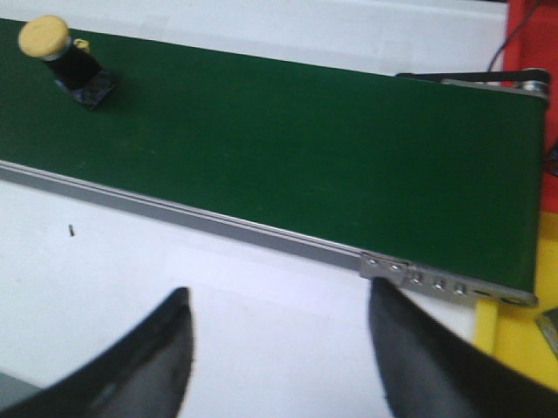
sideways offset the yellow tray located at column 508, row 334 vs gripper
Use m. Right by 0.173 metres
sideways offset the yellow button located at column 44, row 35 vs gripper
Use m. Left by 0.179 metres
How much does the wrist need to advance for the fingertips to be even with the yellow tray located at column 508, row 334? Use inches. 6.6 inches
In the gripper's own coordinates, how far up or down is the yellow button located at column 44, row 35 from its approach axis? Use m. Up by 0.073 metres
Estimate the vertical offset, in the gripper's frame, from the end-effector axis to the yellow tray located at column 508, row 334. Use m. Down by 0.139 metres
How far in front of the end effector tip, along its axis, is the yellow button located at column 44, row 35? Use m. 0.258 metres
